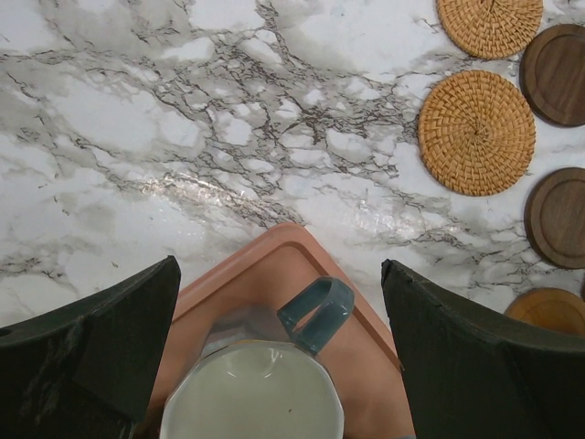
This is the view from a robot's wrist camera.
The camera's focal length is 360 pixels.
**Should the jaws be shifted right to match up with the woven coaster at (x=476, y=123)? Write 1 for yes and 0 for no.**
1

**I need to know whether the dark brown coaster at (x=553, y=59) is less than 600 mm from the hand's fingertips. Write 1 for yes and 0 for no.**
1

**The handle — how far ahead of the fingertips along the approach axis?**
5 mm.

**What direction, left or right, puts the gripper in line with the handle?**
Right.

